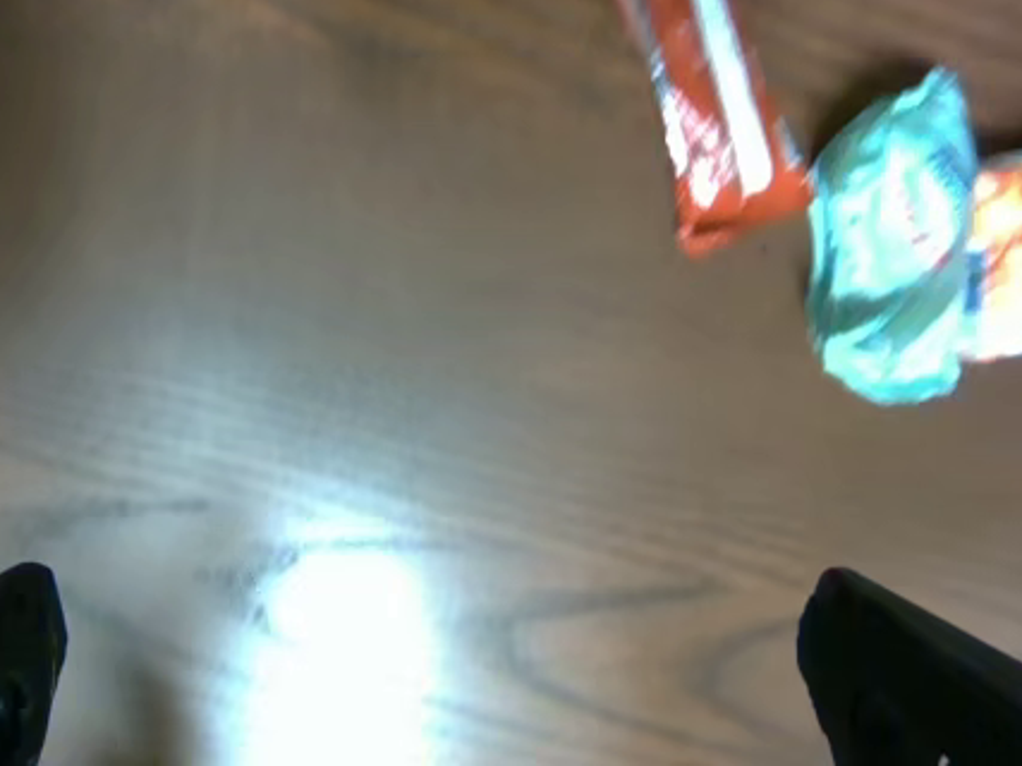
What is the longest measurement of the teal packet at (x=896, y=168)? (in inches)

Approximately 4 in

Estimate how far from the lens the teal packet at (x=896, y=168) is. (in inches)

Approximately 10 in

